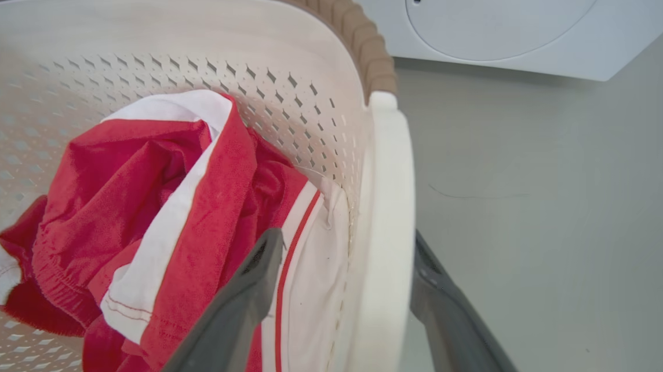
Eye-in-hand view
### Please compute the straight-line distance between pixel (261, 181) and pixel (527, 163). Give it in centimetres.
19.4cm

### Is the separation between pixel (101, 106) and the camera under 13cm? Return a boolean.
False

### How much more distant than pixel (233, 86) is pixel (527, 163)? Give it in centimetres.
3.5cm

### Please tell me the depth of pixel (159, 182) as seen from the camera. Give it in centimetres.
19.8cm

